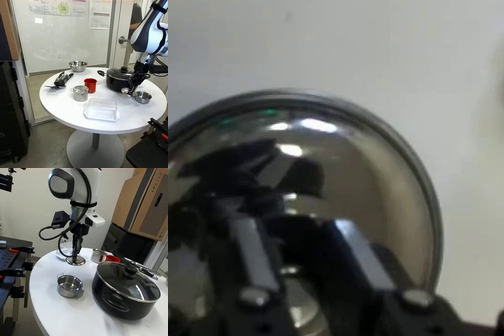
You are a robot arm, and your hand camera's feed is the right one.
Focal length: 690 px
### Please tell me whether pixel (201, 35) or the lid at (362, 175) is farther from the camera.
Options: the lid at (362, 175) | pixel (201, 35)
pixel (201, 35)

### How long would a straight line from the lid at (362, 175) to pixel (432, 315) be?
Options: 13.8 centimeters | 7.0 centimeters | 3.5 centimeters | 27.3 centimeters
7.0 centimeters

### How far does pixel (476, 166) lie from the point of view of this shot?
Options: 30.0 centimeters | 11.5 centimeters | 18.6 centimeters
30.0 centimeters

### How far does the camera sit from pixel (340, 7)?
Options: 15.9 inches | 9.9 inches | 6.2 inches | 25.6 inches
9.9 inches

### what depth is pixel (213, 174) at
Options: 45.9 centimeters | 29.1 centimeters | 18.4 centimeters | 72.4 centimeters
18.4 centimeters

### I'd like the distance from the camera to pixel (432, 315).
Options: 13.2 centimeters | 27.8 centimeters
13.2 centimeters

